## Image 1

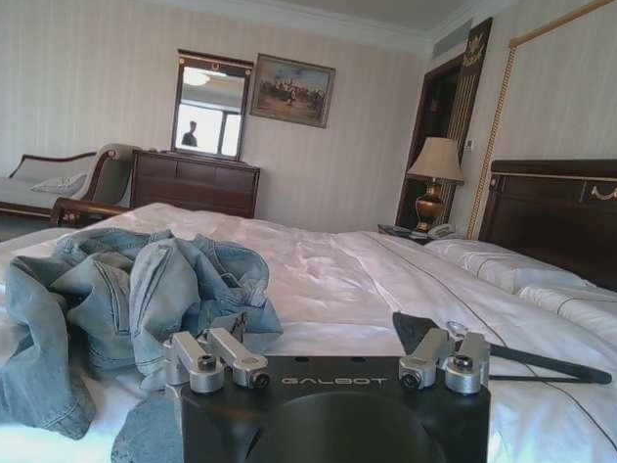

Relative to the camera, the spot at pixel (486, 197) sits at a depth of 2.66 m.
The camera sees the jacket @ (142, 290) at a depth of 0.60 m.
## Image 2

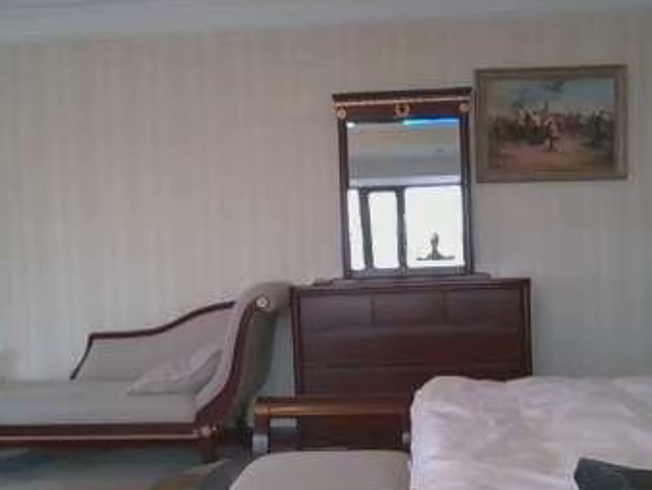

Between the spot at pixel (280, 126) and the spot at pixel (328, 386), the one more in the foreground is the spot at pixel (328, 386).
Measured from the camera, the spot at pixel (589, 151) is 4.10 m away.
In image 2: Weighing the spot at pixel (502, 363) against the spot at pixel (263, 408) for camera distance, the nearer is the spot at pixel (263, 408).
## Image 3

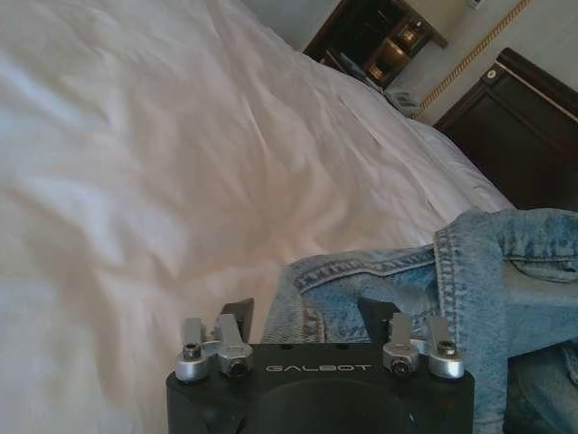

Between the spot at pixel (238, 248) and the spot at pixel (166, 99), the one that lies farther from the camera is the spot at pixel (166, 99).
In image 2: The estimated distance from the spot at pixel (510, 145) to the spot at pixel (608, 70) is 0.66 m.
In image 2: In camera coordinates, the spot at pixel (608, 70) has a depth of 4.11 m.
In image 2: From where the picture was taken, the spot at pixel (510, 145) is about 4.14 m away.
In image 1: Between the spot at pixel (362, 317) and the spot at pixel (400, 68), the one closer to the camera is the spot at pixel (362, 317).
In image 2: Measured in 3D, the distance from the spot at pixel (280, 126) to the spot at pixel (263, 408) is 2.34 m.
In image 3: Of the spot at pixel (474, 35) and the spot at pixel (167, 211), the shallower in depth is the spot at pixel (167, 211).
